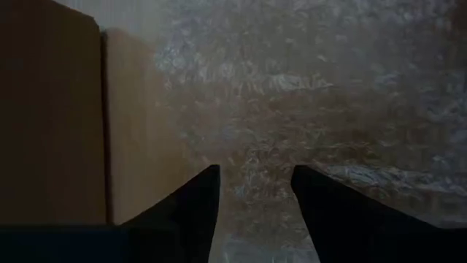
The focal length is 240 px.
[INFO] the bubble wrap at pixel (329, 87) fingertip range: 2.0 inches
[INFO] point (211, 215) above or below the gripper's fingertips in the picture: below
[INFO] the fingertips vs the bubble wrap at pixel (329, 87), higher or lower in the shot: lower
